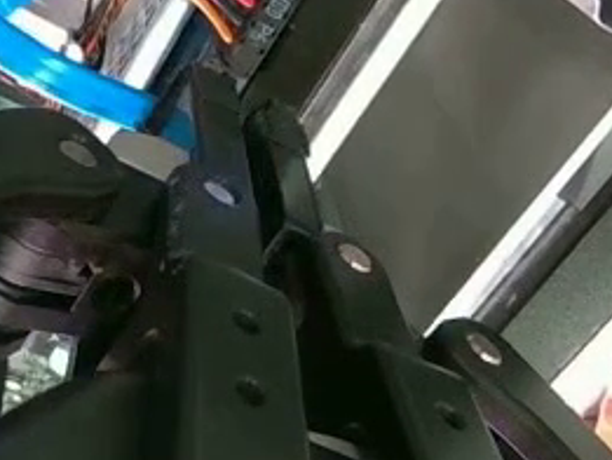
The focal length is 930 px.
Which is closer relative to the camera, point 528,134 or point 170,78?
point 170,78

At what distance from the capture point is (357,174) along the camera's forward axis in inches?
12.58

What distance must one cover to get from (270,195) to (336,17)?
0.06 meters

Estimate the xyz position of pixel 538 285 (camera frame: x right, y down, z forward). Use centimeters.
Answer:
(4.5, 1.1, 19.1)

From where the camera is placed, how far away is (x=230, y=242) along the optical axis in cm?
10.8

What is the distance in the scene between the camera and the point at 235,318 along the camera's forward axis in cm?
9.2

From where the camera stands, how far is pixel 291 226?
0.13 m

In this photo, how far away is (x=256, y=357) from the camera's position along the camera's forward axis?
87 millimetres

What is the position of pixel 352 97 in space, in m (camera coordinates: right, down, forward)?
(0.009, -0.026, 0.184)

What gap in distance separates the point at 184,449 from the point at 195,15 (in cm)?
12.2

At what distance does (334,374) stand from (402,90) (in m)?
0.21

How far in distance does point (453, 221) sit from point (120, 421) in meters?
0.17

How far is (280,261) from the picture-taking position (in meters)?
0.13

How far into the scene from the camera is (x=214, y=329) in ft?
0.29

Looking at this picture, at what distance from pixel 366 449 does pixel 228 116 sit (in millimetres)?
60

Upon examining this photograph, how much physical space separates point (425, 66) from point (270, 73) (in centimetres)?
13.2

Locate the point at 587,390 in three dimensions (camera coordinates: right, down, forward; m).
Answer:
(0.127, 0.073, 0.451)

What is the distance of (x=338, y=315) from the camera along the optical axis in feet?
0.37

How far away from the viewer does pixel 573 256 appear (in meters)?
0.19

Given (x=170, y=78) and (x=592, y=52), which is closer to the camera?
(x=170, y=78)
